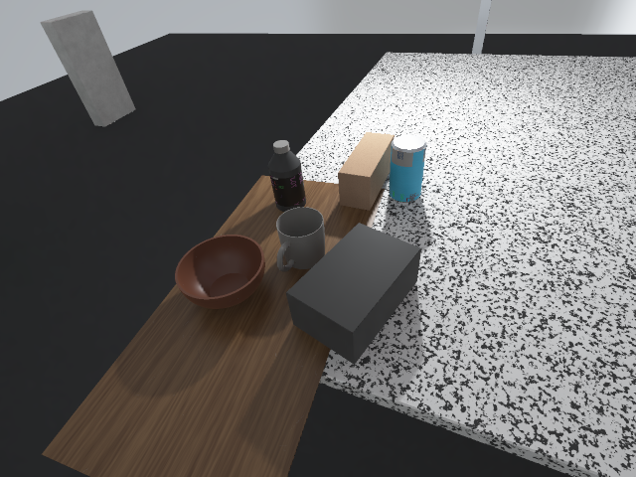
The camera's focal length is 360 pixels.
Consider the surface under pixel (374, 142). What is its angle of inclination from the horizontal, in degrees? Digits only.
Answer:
0
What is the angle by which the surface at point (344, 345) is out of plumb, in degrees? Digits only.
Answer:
0
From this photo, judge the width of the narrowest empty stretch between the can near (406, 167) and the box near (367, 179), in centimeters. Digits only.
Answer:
2
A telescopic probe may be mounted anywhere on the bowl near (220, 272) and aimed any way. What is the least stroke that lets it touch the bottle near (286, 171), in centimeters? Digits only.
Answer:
15
